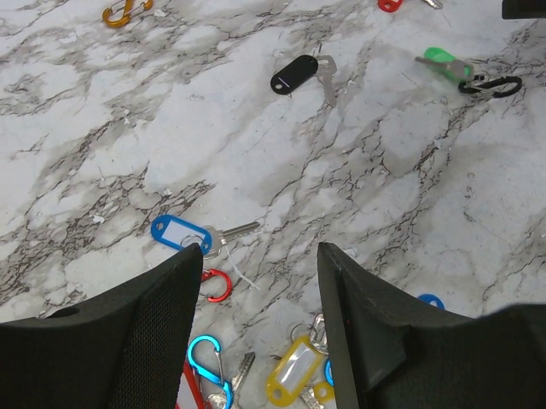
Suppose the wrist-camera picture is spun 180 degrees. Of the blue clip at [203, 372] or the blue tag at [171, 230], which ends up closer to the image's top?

the blue clip

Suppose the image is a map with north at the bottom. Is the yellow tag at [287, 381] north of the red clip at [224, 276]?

yes

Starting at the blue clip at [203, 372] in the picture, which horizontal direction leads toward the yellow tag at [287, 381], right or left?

right

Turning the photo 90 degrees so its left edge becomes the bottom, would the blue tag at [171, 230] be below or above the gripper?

below

